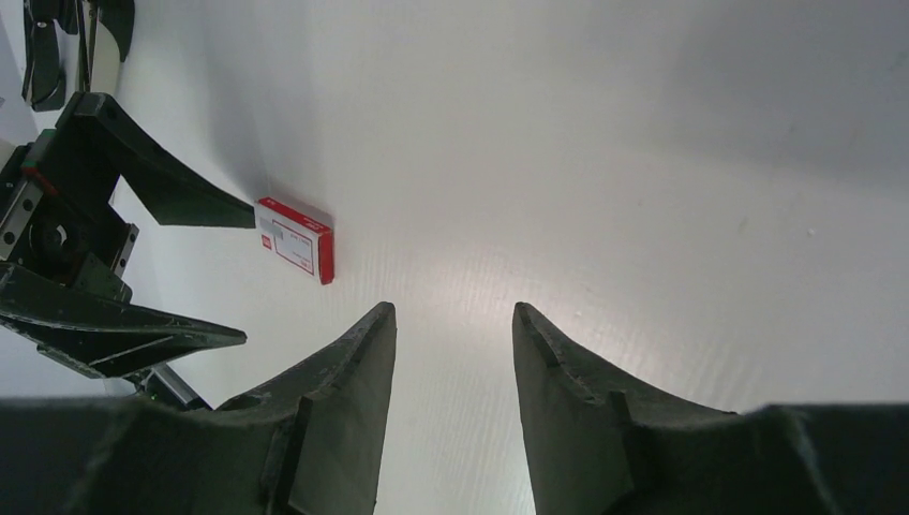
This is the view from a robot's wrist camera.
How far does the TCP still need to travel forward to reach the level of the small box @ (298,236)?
12.0cm
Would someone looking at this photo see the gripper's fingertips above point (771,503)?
yes
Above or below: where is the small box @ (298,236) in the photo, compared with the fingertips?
above
